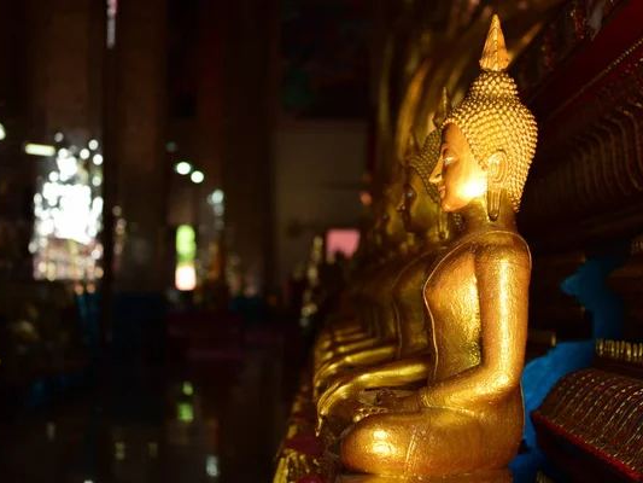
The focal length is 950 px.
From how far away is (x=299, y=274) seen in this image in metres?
20.6

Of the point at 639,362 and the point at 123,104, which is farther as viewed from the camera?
the point at 123,104

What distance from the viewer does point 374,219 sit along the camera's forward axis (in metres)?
4.79

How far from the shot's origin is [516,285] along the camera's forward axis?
200cm

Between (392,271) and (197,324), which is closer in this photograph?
(392,271)

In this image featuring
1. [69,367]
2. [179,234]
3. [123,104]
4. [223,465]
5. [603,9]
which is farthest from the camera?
[179,234]

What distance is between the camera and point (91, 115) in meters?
9.04

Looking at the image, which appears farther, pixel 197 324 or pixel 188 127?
pixel 188 127

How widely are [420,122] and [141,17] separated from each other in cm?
646

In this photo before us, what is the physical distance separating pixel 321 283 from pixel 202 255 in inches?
369

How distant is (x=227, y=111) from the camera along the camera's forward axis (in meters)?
21.1

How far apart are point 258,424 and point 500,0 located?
308 centimetres

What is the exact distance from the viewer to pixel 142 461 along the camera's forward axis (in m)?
4.89

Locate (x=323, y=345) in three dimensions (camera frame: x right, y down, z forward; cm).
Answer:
(1, 44, 395)

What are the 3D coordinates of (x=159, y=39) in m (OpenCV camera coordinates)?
(-1.95, -2.44, 11.45)

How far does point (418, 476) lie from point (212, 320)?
1311 cm

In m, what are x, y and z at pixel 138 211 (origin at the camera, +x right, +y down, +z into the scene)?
(-2.19, -0.35, 11.32)

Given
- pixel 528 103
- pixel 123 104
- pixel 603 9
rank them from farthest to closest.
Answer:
1. pixel 123 104
2. pixel 528 103
3. pixel 603 9

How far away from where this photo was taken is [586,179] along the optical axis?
302cm

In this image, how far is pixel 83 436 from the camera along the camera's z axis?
5.81 meters

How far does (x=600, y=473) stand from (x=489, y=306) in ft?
2.06

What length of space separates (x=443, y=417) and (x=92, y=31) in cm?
771

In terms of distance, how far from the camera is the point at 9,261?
26.0ft
